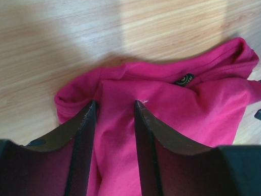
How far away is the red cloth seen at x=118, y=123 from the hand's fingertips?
about 1.3 cm
